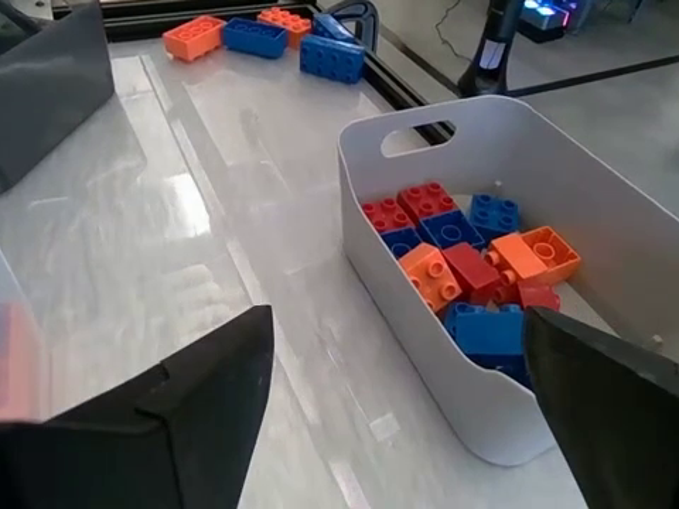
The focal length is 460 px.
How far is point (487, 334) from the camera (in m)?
0.206
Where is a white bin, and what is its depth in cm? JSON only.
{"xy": [672, 294], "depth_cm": 23.9}
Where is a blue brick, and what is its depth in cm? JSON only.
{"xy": [330, 57], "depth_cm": 45.4}
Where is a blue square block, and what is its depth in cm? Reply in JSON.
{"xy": [446, 231], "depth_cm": 29.6}
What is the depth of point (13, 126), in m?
0.313
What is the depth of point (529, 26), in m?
2.671
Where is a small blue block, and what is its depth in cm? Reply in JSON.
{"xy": [252, 37], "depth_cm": 48.1}
